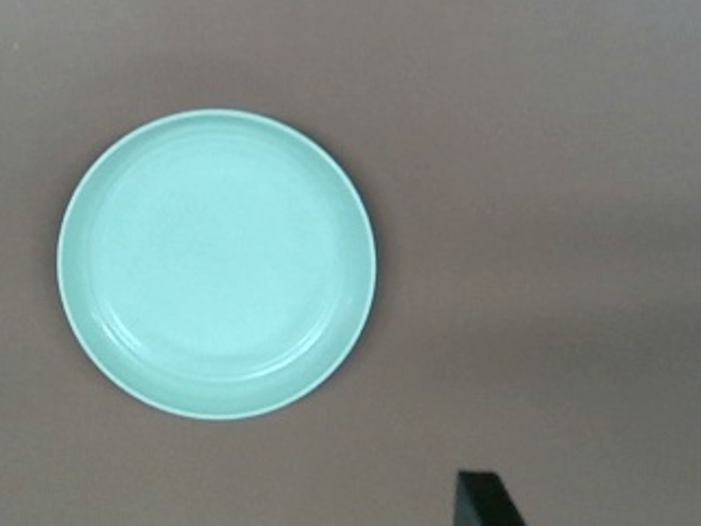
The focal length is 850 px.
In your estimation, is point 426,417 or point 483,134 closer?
point 483,134

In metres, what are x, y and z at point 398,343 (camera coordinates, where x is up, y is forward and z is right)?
(-0.052, 0.570, 0.030)

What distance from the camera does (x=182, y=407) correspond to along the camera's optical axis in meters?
0.55

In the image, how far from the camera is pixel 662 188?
0.56 metres

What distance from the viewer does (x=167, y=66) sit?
0.52 m

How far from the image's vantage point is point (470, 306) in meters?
0.57

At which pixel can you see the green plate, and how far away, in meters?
(217, 263), 0.542 meters

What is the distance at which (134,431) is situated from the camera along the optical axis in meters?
0.57

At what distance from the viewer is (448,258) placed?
0.56m

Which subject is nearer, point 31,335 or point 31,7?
point 31,7

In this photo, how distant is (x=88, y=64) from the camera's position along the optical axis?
0.51m

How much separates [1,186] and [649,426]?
457 millimetres

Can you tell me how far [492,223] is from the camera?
1.819 feet

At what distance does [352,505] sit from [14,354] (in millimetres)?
251

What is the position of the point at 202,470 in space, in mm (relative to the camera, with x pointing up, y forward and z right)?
(-141, 584, -102)

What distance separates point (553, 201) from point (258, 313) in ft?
0.66

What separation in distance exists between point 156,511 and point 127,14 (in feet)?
1.10
